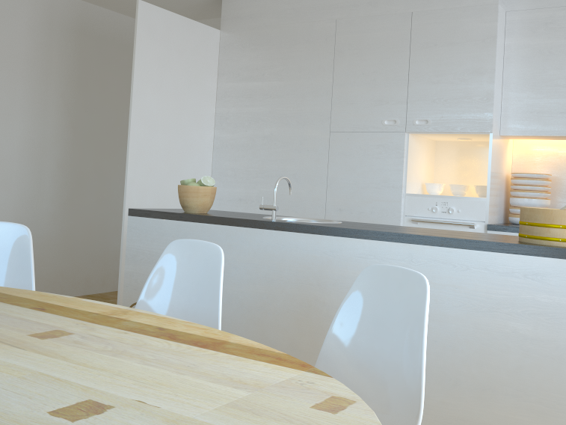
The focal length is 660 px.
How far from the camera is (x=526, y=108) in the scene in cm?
438

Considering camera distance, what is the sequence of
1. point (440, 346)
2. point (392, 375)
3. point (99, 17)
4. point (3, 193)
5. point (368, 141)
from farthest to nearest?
1. point (99, 17)
2. point (3, 193)
3. point (368, 141)
4. point (440, 346)
5. point (392, 375)

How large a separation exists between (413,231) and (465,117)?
1.77 m

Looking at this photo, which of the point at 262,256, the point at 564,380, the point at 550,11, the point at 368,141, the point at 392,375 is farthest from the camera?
the point at 368,141

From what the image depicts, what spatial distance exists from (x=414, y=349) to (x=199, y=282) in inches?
34.9

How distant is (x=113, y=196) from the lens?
6438mm

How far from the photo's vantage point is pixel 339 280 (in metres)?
2.88

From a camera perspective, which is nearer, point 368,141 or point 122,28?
point 368,141

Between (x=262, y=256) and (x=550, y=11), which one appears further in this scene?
(x=550, y=11)

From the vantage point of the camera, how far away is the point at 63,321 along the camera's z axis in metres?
1.75

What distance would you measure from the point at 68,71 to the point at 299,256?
3788 millimetres

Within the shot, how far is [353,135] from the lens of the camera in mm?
4838

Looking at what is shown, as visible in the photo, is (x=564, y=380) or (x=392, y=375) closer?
(x=392, y=375)

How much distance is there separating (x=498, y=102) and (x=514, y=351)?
7.71 feet

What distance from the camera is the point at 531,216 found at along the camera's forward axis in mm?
2578

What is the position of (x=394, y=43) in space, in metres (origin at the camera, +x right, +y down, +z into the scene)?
(0.80, -1.21, 4.66)

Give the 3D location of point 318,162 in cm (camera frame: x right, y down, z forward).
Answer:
(27, -38, 499)

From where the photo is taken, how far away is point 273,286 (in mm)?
3065

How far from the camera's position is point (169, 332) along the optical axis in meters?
1.69

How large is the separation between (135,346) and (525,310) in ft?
5.09

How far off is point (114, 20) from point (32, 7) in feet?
3.01

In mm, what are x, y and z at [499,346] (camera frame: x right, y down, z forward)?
(815, 504, 2527)

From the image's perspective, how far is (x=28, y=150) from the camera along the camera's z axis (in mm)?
5583
